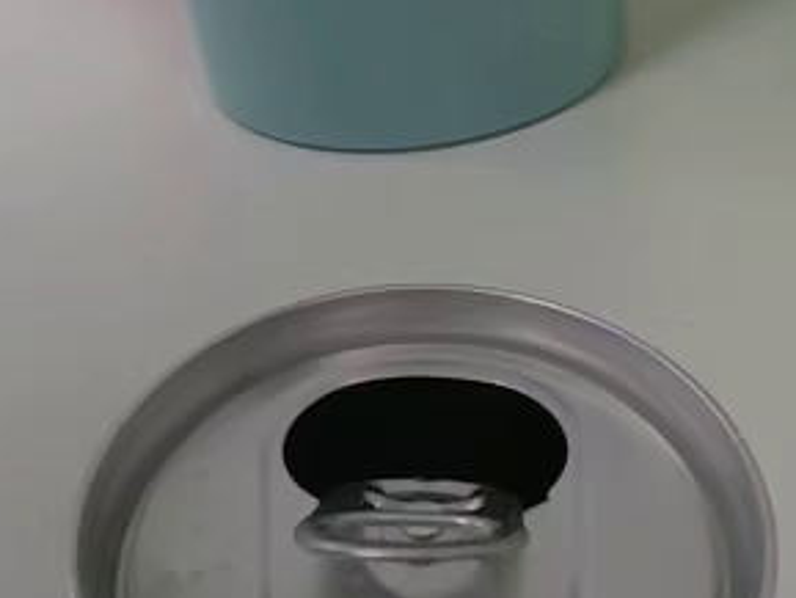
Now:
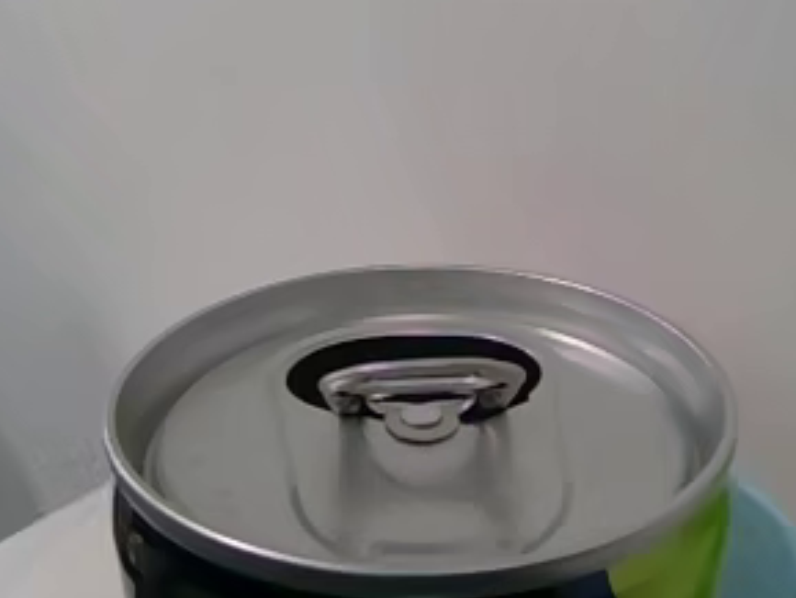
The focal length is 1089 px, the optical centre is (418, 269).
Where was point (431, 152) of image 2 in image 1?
out of view
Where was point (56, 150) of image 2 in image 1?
out of view
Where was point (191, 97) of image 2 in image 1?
out of view
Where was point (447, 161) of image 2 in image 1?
out of view
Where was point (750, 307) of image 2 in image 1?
out of view
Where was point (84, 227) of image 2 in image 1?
out of view
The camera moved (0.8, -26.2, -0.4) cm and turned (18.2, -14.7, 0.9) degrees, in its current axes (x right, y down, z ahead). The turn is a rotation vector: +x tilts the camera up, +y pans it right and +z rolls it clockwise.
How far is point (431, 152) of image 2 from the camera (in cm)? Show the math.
Match in image 1: out of view, so can't triangulate
Depth by eye ≈ 64.3 cm
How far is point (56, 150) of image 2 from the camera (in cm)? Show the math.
Match in image 1: out of view, so can't triangulate
Depth by eye ≈ 104.2 cm
